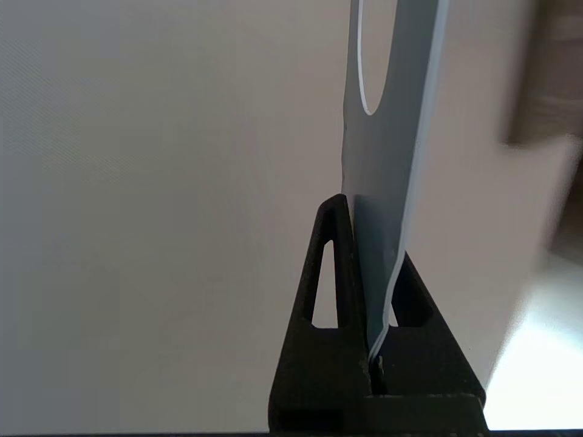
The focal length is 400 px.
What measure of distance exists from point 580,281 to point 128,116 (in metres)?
1.60

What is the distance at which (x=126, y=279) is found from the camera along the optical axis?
0.806 ft

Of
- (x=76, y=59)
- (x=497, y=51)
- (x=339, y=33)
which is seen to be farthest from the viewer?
(x=497, y=51)

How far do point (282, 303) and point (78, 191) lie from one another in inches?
6.39

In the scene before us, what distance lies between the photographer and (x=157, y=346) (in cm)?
28.2

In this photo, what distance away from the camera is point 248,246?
0.27 metres

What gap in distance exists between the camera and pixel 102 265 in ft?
0.77

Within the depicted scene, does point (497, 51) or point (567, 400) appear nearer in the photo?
point (497, 51)

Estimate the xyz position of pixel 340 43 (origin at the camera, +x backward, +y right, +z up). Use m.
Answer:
(-0.220, 0.028, 0.097)

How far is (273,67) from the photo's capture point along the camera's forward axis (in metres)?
0.21

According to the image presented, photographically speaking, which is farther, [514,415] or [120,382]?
[514,415]

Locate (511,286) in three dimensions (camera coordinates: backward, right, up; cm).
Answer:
(-42.6, 24.6, -7.7)

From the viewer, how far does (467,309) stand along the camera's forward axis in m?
0.42

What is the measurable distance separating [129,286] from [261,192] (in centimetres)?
10.0

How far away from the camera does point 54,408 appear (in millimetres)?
277

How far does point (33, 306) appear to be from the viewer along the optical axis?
0.23 metres
